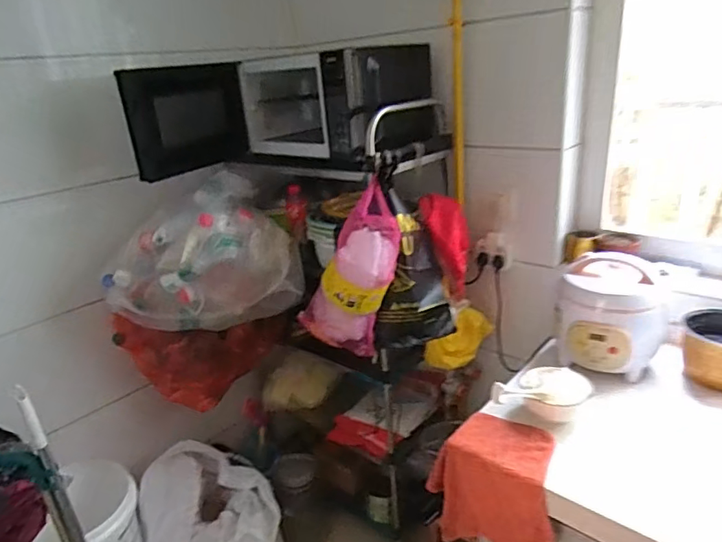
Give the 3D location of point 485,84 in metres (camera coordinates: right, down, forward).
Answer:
(0.309, -0.463, 1.283)

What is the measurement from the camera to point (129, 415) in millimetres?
1483

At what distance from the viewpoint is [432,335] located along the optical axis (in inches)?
47.71

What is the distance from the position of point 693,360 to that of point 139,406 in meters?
1.402

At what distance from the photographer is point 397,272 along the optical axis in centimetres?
116.6

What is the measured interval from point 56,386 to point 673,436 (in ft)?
4.732

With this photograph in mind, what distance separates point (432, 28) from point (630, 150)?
1.865ft

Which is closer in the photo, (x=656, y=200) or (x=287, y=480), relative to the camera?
(x=656, y=200)

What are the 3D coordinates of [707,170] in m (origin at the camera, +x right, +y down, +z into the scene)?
(0.793, -0.230, 1.182)

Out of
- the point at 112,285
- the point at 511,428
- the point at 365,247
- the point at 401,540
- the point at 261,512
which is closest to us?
the point at 511,428

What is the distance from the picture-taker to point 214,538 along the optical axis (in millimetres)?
1318

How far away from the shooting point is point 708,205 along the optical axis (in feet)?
3.924

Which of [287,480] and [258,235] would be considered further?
[287,480]

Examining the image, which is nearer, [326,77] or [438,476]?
[438,476]

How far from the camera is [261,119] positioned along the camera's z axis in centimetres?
146.3

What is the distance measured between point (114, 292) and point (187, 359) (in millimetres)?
271

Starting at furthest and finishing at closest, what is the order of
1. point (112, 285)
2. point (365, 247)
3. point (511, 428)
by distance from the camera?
point (112, 285) > point (365, 247) > point (511, 428)

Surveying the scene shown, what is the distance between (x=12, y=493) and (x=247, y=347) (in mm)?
635

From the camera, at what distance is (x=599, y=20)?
120.4 centimetres

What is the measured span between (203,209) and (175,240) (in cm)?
9.6

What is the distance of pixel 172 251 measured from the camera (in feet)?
3.758

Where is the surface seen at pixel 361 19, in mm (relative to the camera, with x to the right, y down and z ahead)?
(2, -711, 1462)

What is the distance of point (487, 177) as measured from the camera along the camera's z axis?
4.449ft
